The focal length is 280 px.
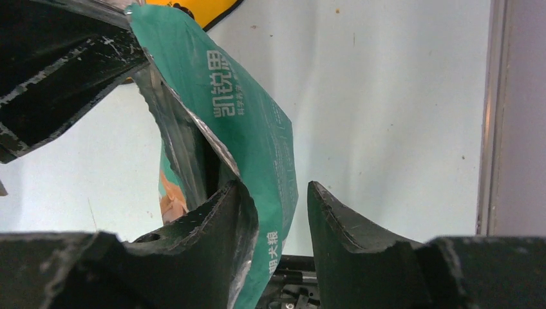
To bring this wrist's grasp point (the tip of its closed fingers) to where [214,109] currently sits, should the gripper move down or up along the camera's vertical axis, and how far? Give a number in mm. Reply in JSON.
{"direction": "up", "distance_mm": 43}

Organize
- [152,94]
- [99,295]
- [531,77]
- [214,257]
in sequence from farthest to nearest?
[531,77] → [152,94] → [214,257] → [99,295]

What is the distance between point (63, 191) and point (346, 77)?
0.53 m

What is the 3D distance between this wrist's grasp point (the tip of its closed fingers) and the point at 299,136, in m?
0.34

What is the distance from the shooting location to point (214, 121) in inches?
5.99

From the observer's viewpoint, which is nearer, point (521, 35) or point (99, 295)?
point (99, 295)

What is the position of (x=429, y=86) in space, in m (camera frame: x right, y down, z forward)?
(0.277, -0.124, 0.494)

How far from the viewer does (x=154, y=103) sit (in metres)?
0.14

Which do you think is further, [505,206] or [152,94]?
[505,206]

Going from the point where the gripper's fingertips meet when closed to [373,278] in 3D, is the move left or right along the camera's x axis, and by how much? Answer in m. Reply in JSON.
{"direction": "right", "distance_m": 0.020}

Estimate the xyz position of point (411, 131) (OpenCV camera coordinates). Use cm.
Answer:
(24.2, -4.4, 49.2)

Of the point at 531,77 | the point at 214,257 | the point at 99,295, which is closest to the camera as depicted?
the point at 99,295

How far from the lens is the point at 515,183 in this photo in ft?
1.62

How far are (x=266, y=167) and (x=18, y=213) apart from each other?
0.54 metres

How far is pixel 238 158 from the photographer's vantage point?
0.517 ft

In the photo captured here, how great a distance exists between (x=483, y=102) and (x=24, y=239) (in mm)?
627

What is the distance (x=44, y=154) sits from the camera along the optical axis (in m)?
0.47

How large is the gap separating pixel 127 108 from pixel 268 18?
29.3 centimetres

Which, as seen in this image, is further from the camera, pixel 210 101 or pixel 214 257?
pixel 210 101

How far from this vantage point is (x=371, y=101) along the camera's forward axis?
49.1 cm

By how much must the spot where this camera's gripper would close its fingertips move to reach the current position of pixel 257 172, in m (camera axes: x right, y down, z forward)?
(-0.010, -0.007, 0.015)

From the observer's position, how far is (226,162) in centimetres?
15.1

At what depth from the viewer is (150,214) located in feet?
1.57

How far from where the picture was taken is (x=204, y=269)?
7.3 cm

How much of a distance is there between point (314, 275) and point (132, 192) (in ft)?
1.15

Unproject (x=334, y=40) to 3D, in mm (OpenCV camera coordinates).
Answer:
(105, -204, 490)

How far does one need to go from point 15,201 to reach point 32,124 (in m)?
0.52
